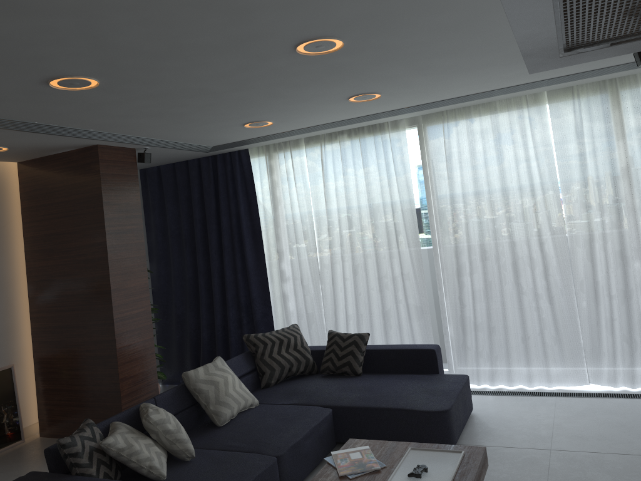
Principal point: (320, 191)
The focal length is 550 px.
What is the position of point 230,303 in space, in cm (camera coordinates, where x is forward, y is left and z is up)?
(611, 100, -124)

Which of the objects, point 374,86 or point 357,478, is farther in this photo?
point 374,86

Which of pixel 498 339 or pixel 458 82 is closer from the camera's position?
pixel 458 82

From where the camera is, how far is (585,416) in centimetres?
409

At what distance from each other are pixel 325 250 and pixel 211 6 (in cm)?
384

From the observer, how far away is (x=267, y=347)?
4.84 metres

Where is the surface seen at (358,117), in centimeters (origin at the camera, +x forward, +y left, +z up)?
(495, -34, 66)

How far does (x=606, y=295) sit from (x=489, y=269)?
0.95 metres

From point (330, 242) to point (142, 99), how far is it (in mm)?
2724

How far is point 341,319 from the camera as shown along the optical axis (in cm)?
568

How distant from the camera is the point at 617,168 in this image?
15.0 ft

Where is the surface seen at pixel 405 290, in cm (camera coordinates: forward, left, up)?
(534, -82, -96)

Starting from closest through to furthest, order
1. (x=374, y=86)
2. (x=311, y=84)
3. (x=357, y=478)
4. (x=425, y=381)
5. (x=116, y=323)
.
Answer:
(x=357, y=478)
(x=311, y=84)
(x=374, y=86)
(x=425, y=381)
(x=116, y=323)

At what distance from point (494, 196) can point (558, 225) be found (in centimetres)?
59

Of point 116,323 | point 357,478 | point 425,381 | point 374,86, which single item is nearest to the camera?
point 357,478

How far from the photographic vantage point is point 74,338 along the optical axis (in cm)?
490

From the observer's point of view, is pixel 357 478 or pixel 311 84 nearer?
pixel 357 478

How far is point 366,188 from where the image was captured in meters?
5.53

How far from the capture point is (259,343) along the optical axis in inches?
191

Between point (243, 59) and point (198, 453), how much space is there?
2.41m

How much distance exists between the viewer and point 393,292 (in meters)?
5.45

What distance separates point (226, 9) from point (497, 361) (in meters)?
4.05

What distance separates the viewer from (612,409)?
13.7 ft
